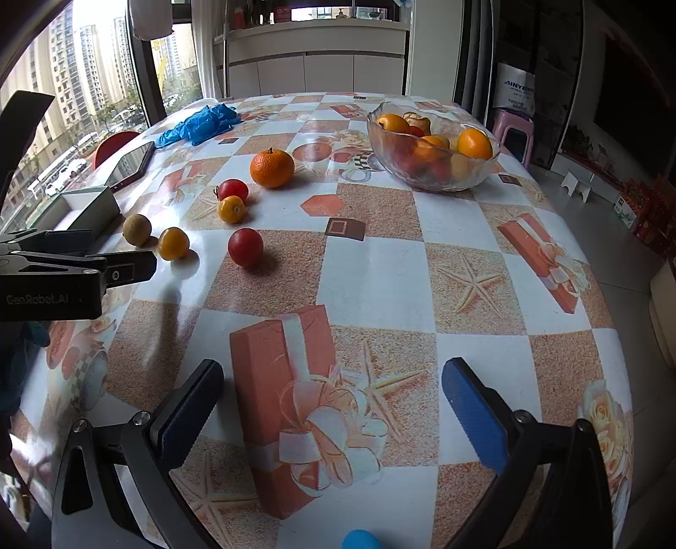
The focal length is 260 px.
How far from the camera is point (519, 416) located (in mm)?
61

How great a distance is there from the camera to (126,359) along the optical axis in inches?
4.47

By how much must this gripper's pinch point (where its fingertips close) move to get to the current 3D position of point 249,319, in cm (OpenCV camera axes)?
(-4.4, -2.0, 0.1)

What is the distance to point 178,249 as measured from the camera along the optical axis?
0.489ft

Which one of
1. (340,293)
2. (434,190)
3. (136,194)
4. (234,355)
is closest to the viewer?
(234,355)

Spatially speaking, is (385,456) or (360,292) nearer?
(385,456)

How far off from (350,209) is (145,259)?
0.471 feet

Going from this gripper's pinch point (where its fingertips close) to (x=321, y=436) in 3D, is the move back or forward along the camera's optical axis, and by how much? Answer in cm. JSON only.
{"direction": "back", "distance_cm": 3.3}

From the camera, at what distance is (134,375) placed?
0.353ft

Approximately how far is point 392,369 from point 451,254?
8.9 centimetres

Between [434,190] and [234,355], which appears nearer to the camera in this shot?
[234,355]

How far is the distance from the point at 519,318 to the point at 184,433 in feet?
0.579

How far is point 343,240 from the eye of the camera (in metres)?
0.164

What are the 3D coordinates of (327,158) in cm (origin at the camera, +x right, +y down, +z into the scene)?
(-0.4, -13.2, 23.9)

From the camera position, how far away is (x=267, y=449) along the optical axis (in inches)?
3.64

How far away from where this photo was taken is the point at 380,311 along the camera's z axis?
5.24 inches

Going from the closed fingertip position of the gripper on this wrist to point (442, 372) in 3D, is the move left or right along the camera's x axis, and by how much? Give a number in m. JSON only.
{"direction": "right", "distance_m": 0.050}

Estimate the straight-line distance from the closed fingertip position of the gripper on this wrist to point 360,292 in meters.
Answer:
0.039

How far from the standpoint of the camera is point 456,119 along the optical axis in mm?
348

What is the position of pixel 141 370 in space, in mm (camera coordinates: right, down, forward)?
(-104, 45, 110)

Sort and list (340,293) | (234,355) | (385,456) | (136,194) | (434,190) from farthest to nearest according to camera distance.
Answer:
(136,194), (434,190), (340,293), (234,355), (385,456)

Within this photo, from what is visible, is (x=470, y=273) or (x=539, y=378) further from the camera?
(x=470, y=273)

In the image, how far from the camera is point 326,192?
0.199m

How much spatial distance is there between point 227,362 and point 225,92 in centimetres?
167.3

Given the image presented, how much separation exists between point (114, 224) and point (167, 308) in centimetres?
16.3

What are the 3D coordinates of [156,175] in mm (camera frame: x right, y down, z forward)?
(-222, -144, 252)

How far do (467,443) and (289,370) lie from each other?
90 millimetres
